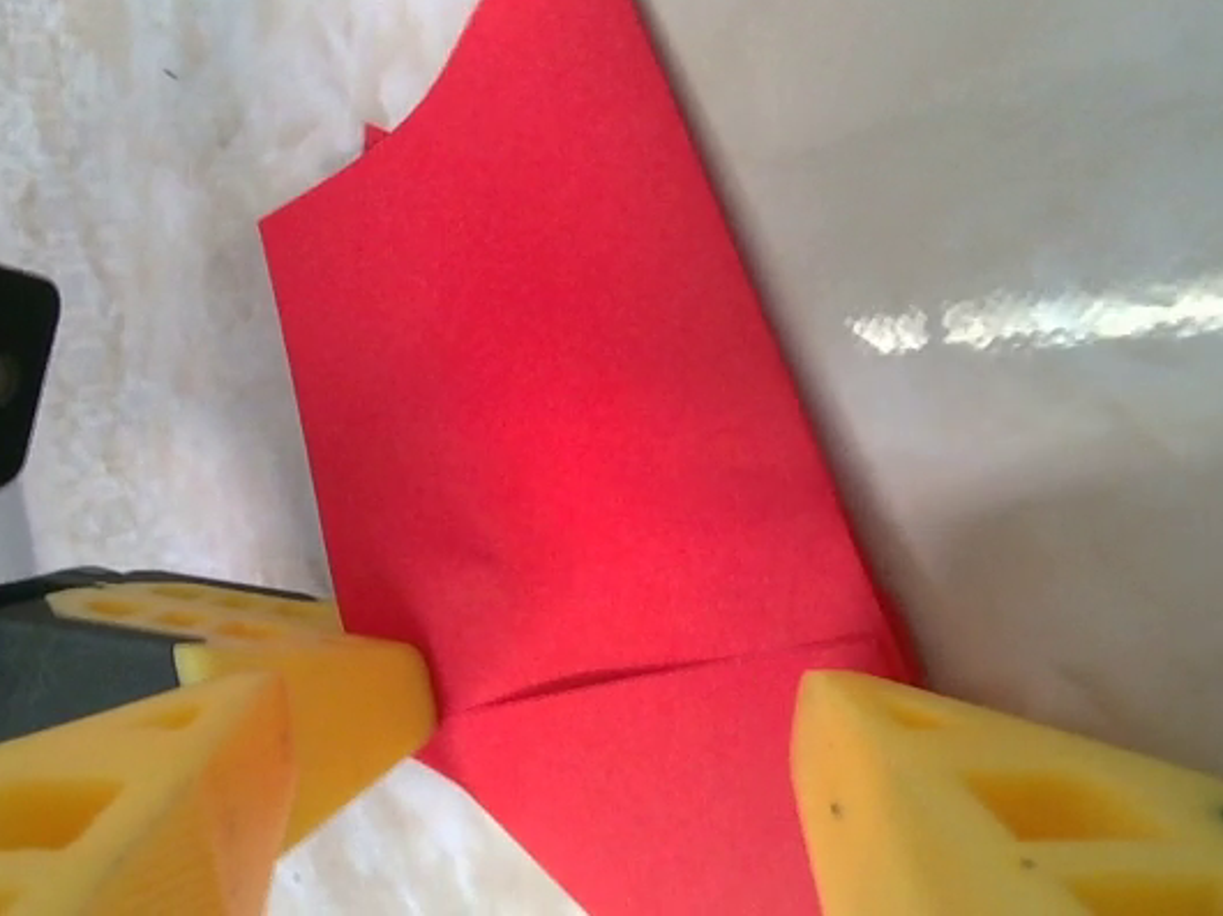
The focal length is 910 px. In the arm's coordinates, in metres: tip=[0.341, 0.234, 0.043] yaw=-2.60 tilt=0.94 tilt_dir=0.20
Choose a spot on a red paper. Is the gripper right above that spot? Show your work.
Red paper: pixel (573, 483)
Going straight down, the gripper lands at: (744, 629)
Gap right in the picture ~ -0.027 m
Gap up in the picture ~ 0.013 m
Picture right, in the arm's axes = (cos(yaw), sin(yaw)) = (cos(-2.60), sin(-2.60)) = (-0.857, -0.516)
Picture up, in the arm's axes = (-sin(yaw), cos(yaw)) = (0.516, -0.857)
Move = gap right * picture right + gap up * picture up = -0.027 * (-0.857, -0.516) + 0.013 * (0.516, -0.857) = (0.030, 0.003) m
Target = tip + move = (0.341, 0.234) + (0.030, 0.003) = (0.371, 0.237) m
Length of the move = sqrt(0.030**2 + 0.003**2) = 0.030 m
Lined up (within 0.02 m)? 0.030 >= 0.02, so no
